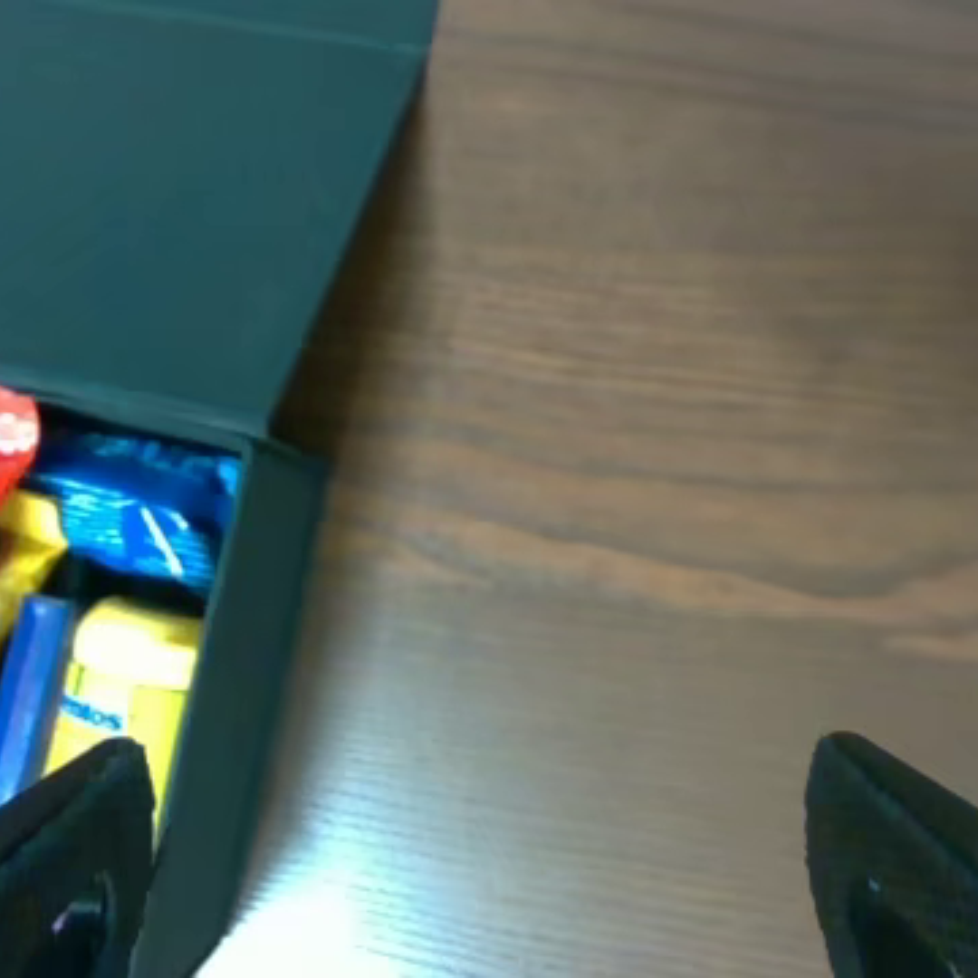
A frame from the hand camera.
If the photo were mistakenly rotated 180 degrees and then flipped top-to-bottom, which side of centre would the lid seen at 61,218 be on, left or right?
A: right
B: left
A
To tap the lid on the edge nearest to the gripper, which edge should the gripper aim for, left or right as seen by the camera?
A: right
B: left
A
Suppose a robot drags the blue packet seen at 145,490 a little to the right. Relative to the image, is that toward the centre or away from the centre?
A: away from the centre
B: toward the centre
B
